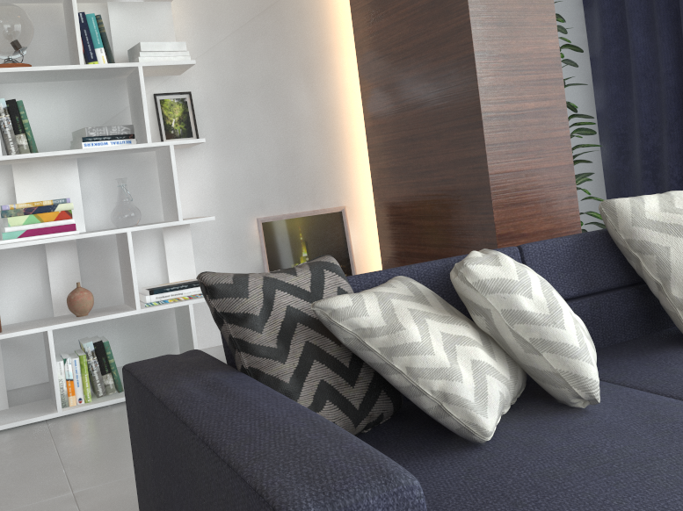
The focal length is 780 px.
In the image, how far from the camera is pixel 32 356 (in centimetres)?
354

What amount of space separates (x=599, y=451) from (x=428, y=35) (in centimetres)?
242

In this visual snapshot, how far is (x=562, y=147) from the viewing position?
3.31 m

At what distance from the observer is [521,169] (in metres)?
3.22

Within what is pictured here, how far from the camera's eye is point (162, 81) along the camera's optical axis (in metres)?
3.73

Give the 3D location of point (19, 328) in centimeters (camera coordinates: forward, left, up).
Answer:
(330, 133, -30)

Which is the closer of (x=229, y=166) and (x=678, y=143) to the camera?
(x=229, y=166)

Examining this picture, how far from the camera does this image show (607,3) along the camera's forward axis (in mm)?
4479

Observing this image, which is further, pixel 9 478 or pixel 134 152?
pixel 134 152

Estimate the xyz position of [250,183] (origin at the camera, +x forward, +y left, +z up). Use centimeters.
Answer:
(394, 46, 37)

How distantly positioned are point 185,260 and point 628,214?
2.29 m

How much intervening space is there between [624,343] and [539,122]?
1.39m

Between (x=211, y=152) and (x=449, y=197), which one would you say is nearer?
(x=449, y=197)

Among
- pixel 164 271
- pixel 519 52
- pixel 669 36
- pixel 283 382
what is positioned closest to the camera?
pixel 283 382

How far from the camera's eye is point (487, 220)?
10.5 ft

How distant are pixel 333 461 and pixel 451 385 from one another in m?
0.55

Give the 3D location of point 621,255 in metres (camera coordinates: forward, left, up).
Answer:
(2.18, -0.79, 0.00)

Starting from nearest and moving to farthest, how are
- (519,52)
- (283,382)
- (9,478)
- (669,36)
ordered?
(283,382), (9,478), (519,52), (669,36)

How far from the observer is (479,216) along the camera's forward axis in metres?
3.26

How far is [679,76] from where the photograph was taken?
4166mm

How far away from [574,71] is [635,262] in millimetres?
2906

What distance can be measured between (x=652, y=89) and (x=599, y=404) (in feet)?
10.6

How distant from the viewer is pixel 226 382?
139cm
